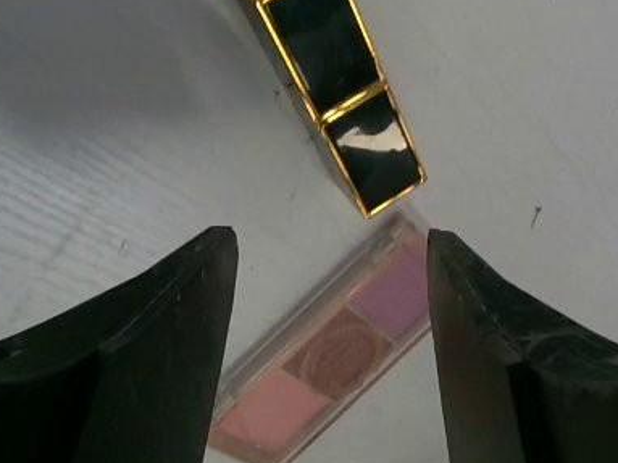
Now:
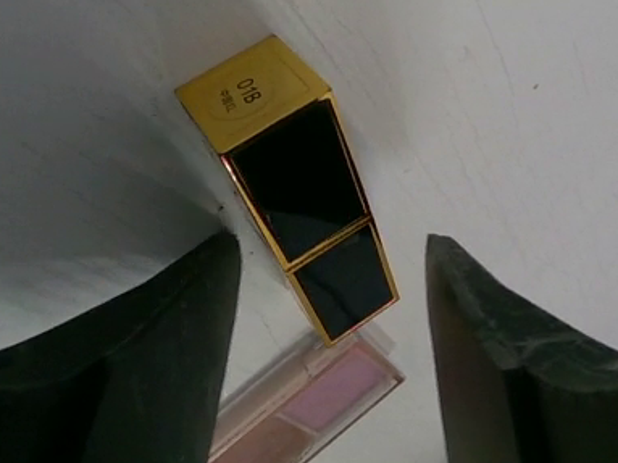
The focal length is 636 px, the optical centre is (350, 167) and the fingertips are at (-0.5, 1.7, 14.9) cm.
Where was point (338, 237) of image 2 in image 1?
[360, 97]
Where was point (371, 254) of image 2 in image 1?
[394, 122]
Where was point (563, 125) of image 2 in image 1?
[587, 34]
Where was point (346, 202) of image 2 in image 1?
[363, 64]
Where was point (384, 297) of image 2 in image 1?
[413, 175]
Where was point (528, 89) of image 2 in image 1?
out of view
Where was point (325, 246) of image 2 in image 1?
[350, 104]
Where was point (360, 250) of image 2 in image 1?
[383, 117]
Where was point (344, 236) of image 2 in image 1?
[365, 97]
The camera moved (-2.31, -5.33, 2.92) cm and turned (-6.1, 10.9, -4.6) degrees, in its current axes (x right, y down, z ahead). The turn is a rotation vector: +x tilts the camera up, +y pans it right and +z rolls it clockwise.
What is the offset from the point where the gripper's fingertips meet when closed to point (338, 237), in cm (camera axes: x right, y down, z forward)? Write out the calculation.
In image 1: (360, 97)
Lens distortion: small
Without the rotation = (360, 97) rotated by (6.1, -10.9, 4.6) degrees = (246, 22)
Parallax in y = 22 - 237 = -215 px
Pixels from centre = 22 - 167 = -145 px
Depth = (focal length * move down - pixels from centre * move ahead) / parallax = (636 * (-5.33) - (-145) * 2.92) / (-215) = (-3389.88 - (-423.4)) / (-215) = -2966.48 / (-215) = 13.8 cm
Right of the camera = (x - centre x) * depth / focal length = (338 - 350) * 13.8 / 636 = -0.3 cm
Down from the camera = (y - centre y) * depth / focal length = (237 - 167) * 13.8 / 636 = 1.5 cm
Offset = (right, down, depth) - fingertips = (-0.3, 1.5, 13.8) - (-0.5, 1.7, 14.9) = (0.2, -0.2, -1.1) cm
If I closed now, would that point be between the fingertips? yes
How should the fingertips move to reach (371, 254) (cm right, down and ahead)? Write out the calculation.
In image 1: (394, 122)
Lens distortion: small
Without the rotation = (394, 122) rotated by (6.1, -10.9, 4.6) degrees = (279, 52)
Parallax in y = 52 - 254 = -202 px
Pixels from centre = 52 - 167 = -115 px
Depth = (focal length * move down - pixels from centre * move ahead) / parallax = (636 * (-5.33) - (-115) * 2.92) / (-202) = (-3389.88 - (-335.8)) / (-202) = -3054.08 / (-202) = 15.1 cm
Right of the camera = (x - centre x) * depth / focal length = (371 - 350) * 15.1 / 636 = 0.5 cm
Down from the camera = (y - centre y) * depth / focal length = (254 - 167) * 15.1 / 636 = 2.1 cm
Offset = (right, down, depth) - fingertips = (0.5, 2.1, 15.1) - (-0.5, 1.7, 14.9) = (1.0, 0.4, 0.2) cm
If I closed now, would that point be between the fingertips? yes
